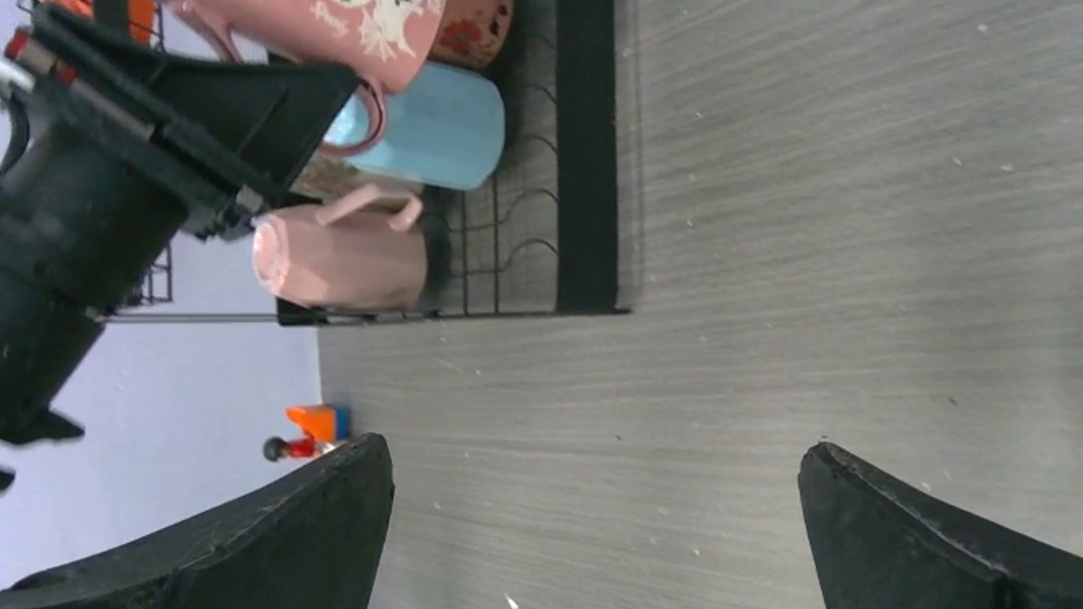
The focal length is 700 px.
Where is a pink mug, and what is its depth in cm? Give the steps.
Location: (337, 251)
Opposite edges: (253, 247), (424, 247)
Span in pixels = 424 - 253 = 171 px
Real span ≈ 12.5 cm
Distance = focal length × real span / span in pixels = 700 × 12.5 / 171 = 51.2 cm
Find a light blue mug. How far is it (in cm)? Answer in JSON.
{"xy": [437, 149], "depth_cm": 46.5}
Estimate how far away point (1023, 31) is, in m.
0.30
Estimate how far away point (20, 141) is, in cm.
26.0
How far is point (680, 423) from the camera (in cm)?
43.7
